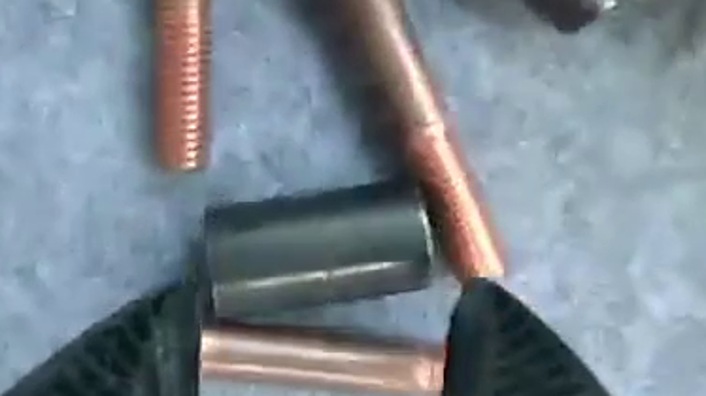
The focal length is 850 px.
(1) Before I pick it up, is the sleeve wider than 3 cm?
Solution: nope
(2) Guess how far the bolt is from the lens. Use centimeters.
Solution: 13.8 cm
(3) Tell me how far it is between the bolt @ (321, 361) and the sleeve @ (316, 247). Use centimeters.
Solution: 2.0 cm
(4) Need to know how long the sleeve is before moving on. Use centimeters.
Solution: 3.5 cm
